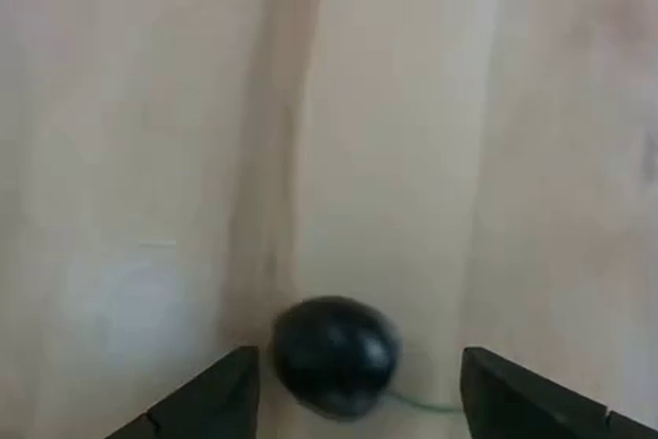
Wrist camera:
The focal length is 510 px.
### Depth reading at the dark berry seen at (x=334, y=354) in centimeters? Roughly is fine.
around 10 cm

